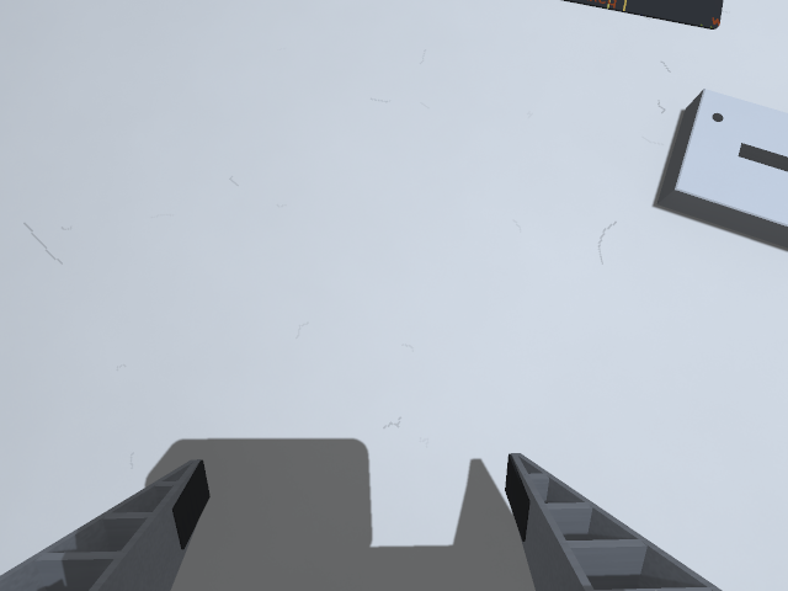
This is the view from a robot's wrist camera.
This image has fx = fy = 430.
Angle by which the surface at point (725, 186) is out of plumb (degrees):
90 deg
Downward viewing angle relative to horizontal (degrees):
75 deg
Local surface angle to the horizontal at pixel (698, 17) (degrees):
0 deg
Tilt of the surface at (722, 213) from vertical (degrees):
0 deg
